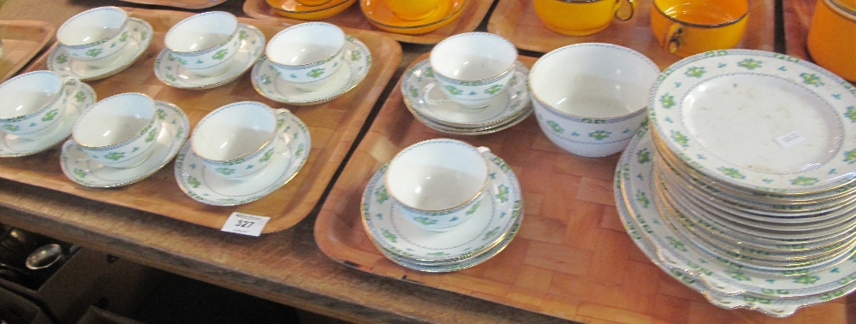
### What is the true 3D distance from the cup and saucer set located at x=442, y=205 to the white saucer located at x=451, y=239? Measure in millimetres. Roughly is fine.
approximately 50 mm

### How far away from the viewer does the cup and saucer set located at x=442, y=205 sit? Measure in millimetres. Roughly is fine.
approximately 693 mm

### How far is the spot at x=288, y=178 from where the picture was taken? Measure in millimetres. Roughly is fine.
approximately 741 mm

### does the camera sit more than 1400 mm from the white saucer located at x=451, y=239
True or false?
false

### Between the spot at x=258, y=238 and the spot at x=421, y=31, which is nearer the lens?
the spot at x=258, y=238

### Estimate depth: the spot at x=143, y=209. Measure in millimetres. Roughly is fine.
approximately 740 mm

